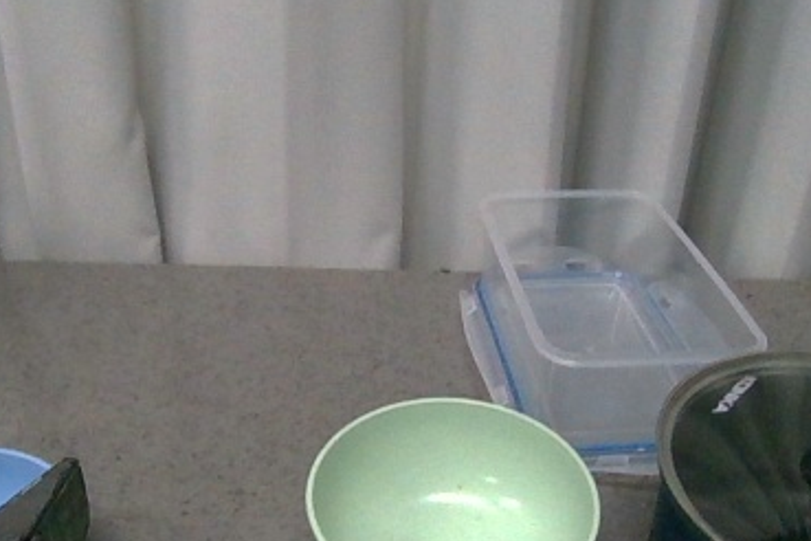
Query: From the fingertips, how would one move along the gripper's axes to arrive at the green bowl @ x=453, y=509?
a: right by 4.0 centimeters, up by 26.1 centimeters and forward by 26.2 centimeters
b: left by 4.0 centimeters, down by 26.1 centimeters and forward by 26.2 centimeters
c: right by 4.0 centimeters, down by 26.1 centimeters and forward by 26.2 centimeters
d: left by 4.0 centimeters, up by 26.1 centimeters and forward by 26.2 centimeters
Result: c: right by 4.0 centimeters, down by 26.1 centimeters and forward by 26.2 centimeters
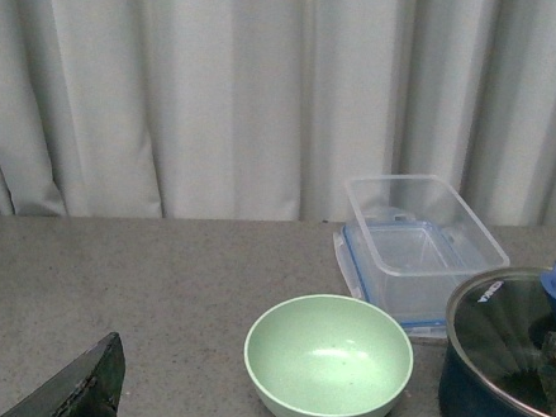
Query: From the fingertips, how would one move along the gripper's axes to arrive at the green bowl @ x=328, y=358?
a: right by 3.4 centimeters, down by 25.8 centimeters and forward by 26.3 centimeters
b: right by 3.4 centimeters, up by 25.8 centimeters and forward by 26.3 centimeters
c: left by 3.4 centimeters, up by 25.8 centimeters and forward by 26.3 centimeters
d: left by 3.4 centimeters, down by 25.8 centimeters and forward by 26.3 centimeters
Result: a: right by 3.4 centimeters, down by 25.8 centimeters and forward by 26.3 centimeters
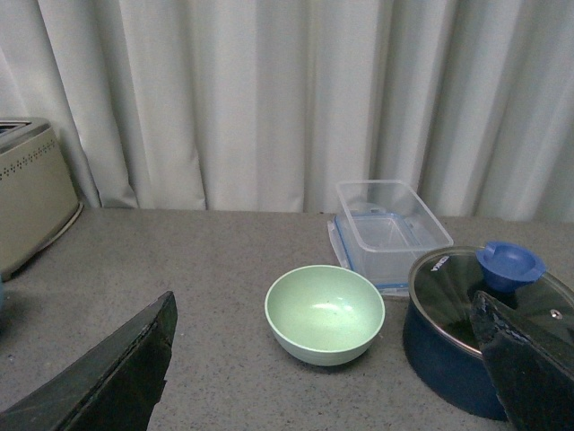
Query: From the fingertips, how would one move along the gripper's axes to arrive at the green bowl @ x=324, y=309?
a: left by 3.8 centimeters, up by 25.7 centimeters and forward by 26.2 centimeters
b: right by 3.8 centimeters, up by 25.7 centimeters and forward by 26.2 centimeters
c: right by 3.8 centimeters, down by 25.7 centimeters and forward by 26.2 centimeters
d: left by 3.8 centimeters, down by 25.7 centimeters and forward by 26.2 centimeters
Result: c: right by 3.8 centimeters, down by 25.7 centimeters and forward by 26.2 centimeters
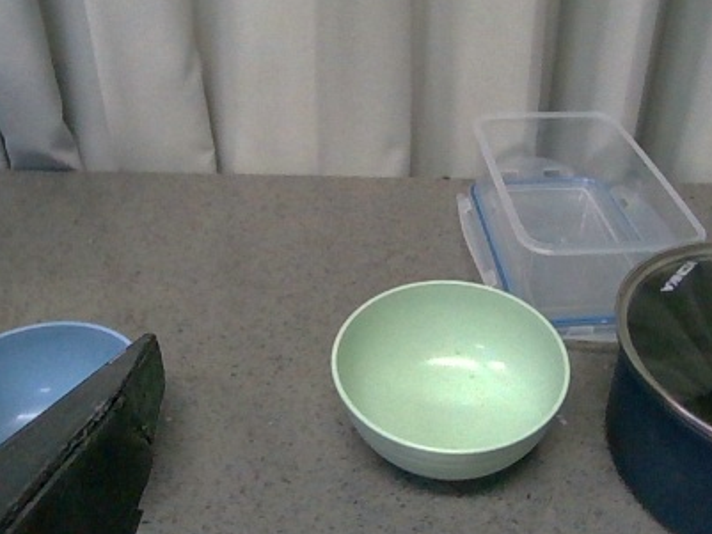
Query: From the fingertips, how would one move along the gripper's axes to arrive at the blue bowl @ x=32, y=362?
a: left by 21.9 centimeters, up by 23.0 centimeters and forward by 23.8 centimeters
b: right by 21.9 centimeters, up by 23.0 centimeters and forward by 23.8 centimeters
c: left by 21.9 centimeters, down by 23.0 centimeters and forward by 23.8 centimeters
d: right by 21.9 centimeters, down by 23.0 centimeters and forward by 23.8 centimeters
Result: c: left by 21.9 centimeters, down by 23.0 centimeters and forward by 23.8 centimeters
